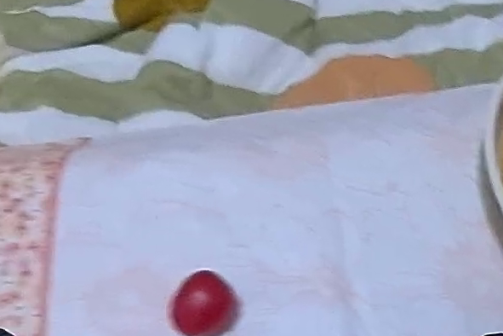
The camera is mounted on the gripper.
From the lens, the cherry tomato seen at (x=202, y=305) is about 9.9 inches away.
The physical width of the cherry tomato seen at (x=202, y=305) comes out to 1.4 inches.
